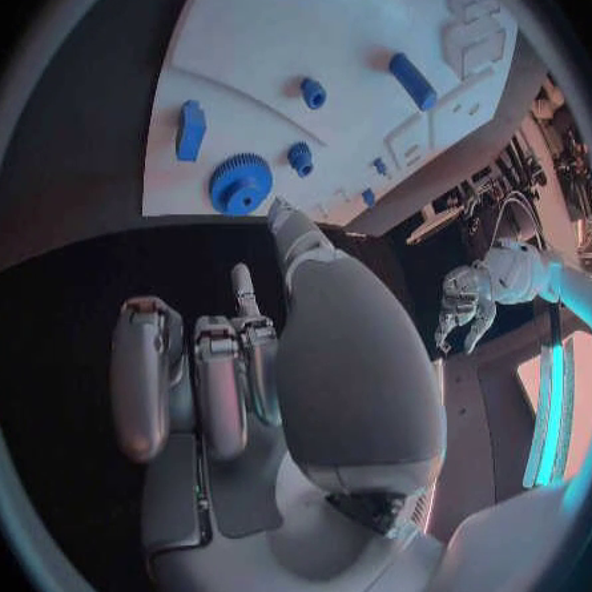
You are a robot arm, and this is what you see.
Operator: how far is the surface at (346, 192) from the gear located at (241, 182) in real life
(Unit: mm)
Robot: approx 189 mm
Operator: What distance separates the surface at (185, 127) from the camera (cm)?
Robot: Looks like 7 cm.
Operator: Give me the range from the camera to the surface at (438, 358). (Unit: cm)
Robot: Depth: 204 cm.
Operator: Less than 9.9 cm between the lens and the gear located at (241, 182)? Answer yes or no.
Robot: No.
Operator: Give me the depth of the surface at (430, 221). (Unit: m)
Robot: It's about 1.22 m away.
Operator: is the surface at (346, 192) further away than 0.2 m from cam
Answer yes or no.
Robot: Yes.
